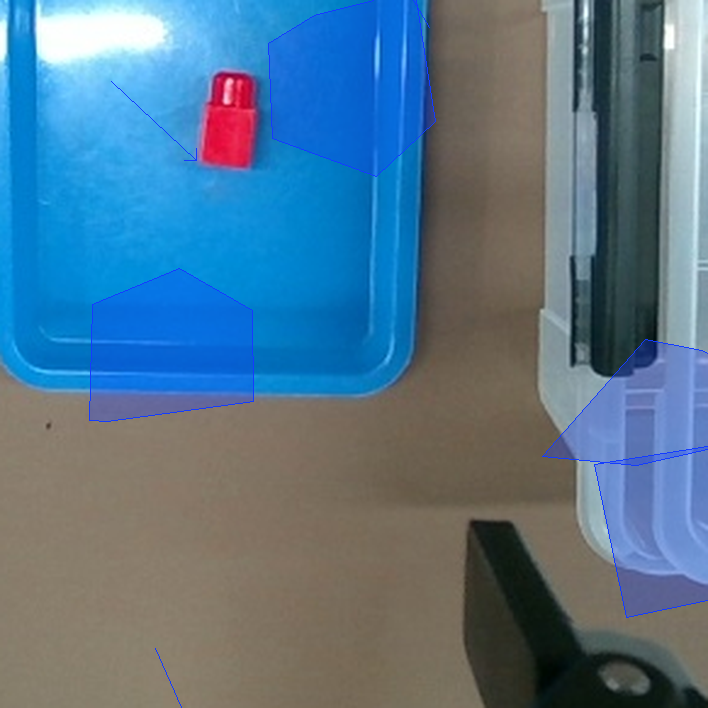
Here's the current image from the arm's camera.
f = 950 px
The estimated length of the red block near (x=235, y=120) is 2 inches.
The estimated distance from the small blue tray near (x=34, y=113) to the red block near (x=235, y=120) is 5 inches.
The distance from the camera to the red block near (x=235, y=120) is 22 inches.
